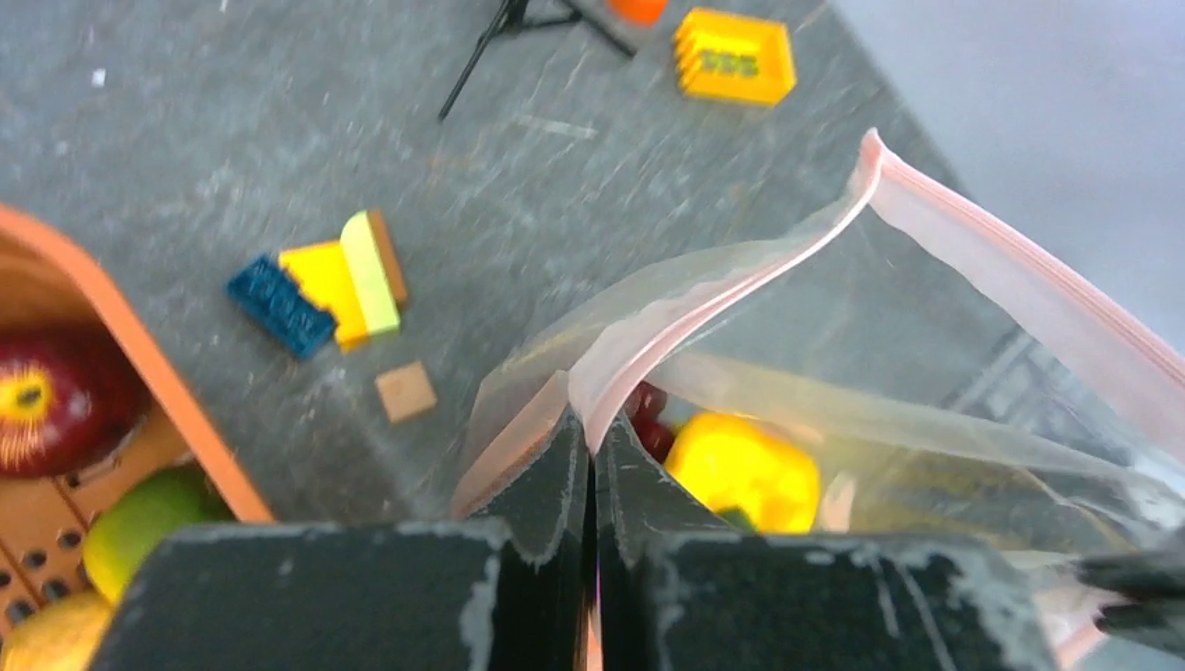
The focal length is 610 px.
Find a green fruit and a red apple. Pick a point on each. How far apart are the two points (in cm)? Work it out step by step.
Green fruit: at (175, 502), depth ≈ 28.0 cm
Red apple: at (76, 397), depth ≈ 26.2 cm
Difference in the image plane ≈ 6.0 cm
Depth difference = 28.0 - 26.2 = 1.8 cm
Straight-line distance = √(difference in the image plane² + depth difference²) = √(6.0² + 1.8²) = 6.3 cm
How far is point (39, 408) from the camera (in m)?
0.26
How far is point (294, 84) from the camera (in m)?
0.43
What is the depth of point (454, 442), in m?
0.41
